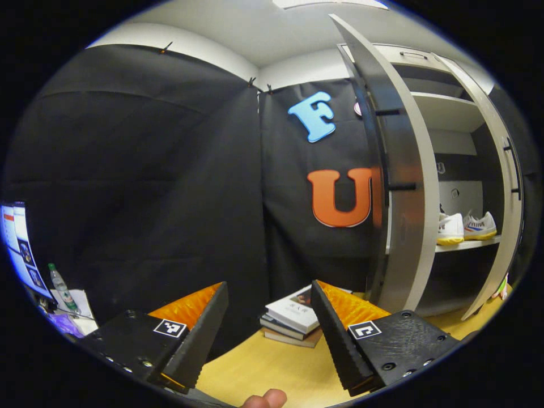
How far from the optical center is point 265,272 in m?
0.885

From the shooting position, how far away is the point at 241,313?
72.4 cm

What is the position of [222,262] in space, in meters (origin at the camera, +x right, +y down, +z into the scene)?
(-0.204, 0.269, 0.687)

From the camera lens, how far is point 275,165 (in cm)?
90.4

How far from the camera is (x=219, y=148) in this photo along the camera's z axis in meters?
0.704

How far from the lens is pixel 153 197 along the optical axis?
49.1 cm

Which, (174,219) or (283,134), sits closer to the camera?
(174,219)

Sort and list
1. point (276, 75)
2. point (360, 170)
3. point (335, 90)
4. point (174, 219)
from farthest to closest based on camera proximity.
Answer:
point (276, 75)
point (335, 90)
point (360, 170)
point (174, 219)

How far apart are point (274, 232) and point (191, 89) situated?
86.8cm

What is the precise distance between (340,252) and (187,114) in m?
0.907

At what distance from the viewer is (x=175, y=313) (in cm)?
8.2

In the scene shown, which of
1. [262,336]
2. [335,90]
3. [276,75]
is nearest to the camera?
[262,336]

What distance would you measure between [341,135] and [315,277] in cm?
77.6

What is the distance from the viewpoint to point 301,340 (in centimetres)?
35.5

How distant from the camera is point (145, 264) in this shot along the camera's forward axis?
17.58 inches

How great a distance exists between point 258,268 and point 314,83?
4.063 feet

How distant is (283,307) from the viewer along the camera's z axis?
444 millimetres

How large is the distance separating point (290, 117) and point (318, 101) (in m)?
0.189

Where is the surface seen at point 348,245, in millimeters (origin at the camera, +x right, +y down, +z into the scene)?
(324, 198, 704)

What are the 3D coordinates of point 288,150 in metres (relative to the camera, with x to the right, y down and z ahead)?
(0.081, -0.309, 0.880)

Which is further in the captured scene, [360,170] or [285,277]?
[285,277]

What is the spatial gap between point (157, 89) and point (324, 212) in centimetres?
90.3
